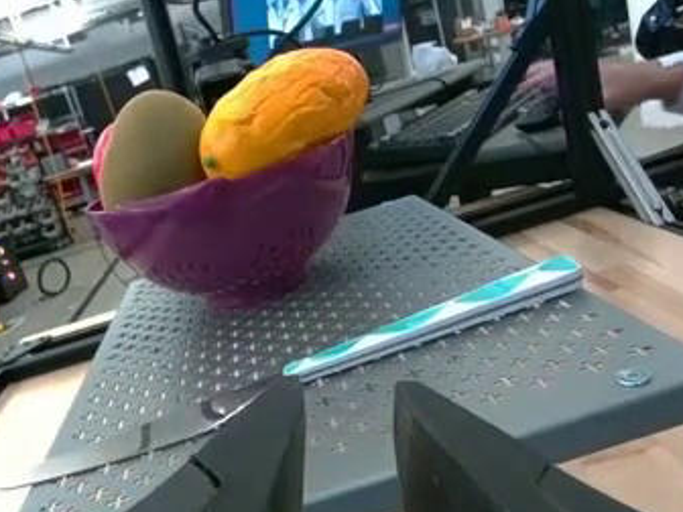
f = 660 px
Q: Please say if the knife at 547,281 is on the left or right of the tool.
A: Right
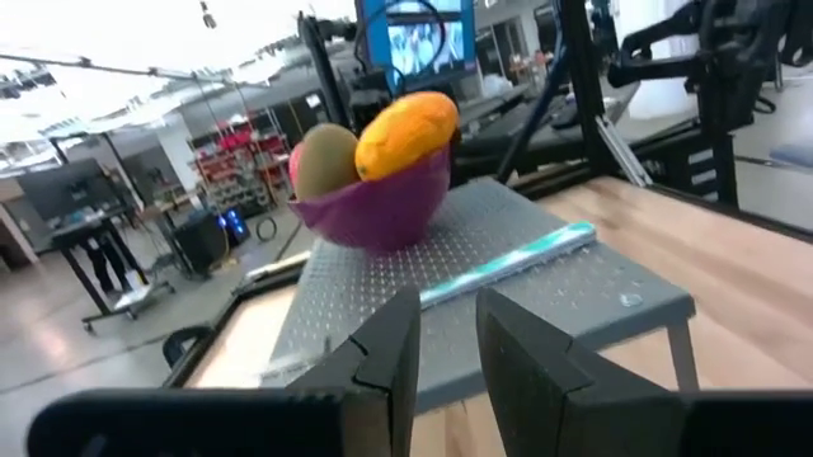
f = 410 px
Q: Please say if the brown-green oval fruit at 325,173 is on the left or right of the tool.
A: Left
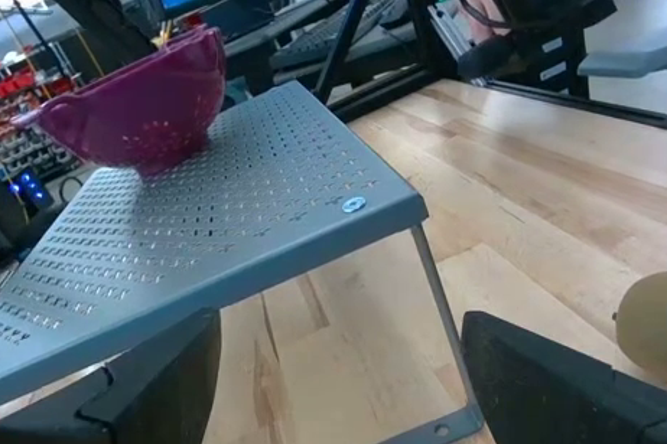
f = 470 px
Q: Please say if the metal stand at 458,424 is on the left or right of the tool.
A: Right
